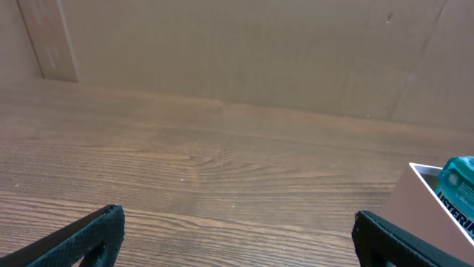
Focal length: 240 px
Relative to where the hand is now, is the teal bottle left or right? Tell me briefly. For the teal bottle, it's right.
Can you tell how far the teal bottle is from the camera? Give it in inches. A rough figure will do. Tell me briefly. Roughly 9 inches.
